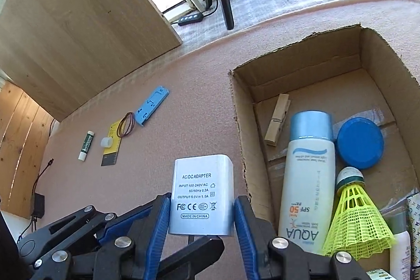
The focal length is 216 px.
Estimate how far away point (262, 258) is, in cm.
7.1
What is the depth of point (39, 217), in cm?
47.3
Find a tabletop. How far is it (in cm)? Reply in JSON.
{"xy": [200, 112], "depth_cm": 30.6}
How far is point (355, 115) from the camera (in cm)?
18.2
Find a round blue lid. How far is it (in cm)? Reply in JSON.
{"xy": [360, 145], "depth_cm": 15.8}
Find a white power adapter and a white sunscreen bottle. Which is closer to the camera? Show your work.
White power adapter: pixel (201, 195), depth ≈ 11.5 cm
White sunscreen bottle: pixel (306, 183), depth ≈ 16.2 cm
Comparison: 11.5 < 16.2
Closer: white power adapter
